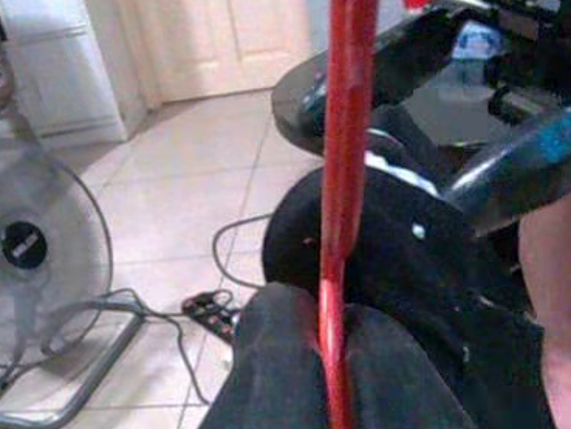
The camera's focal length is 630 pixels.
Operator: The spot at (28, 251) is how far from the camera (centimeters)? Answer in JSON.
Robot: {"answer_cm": 112.3}
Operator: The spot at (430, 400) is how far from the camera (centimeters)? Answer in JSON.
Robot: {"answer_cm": 6.3}
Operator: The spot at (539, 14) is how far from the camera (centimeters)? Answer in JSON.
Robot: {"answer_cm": 18.6}
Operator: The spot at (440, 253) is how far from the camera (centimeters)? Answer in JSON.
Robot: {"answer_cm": 10.7}
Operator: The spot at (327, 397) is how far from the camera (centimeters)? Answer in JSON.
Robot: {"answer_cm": 6.7}
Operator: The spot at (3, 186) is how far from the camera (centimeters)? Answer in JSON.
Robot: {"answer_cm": 115.7}
